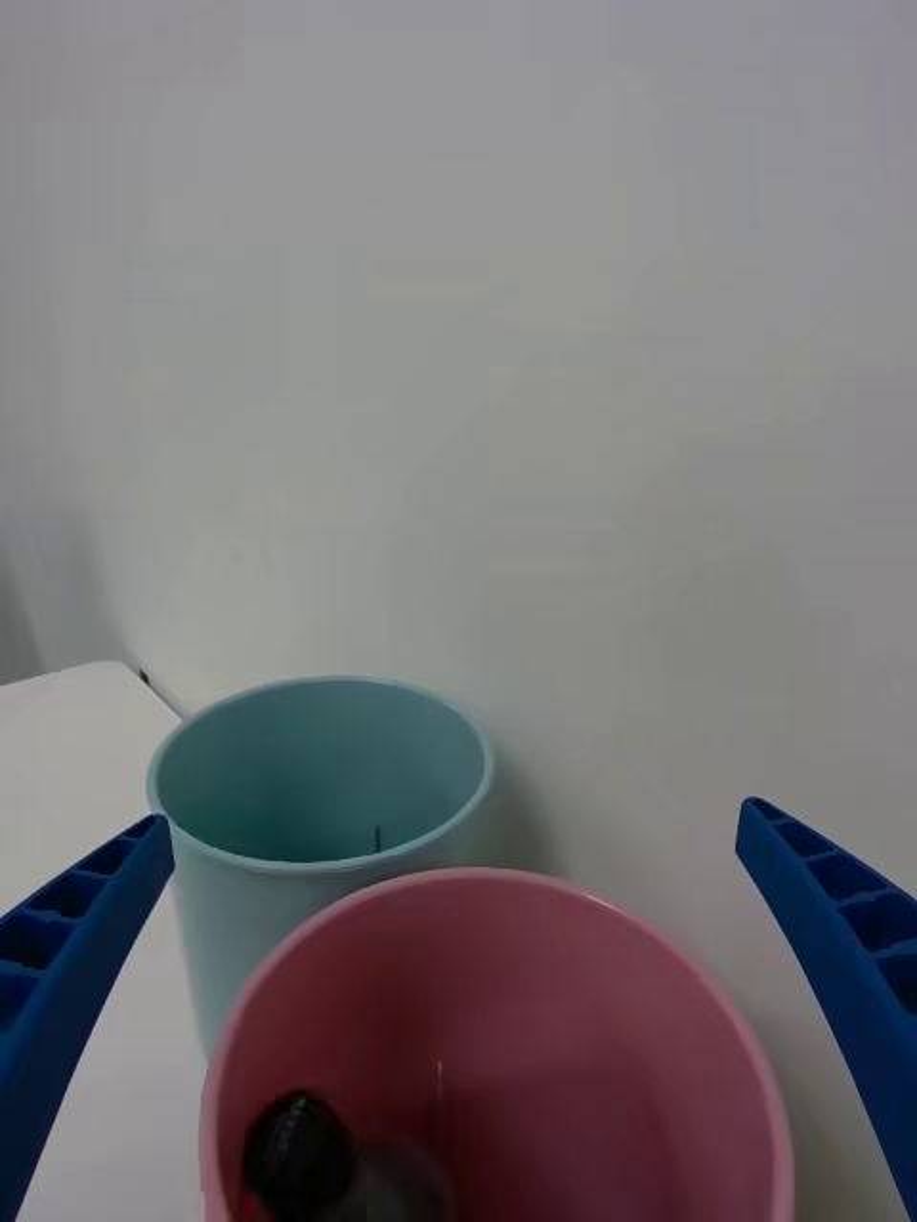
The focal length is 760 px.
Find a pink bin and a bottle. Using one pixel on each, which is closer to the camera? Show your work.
Pink bin: pixel (533, 1045), depth: about 30.6 cm
Bottle: pixel (297, 1156), depth: about 22.4 cm
Compare the depths: 22.4 < 30.6
Answer: bottle
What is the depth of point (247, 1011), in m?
0.236
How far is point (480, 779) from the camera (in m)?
0.365
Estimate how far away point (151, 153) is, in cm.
56.1
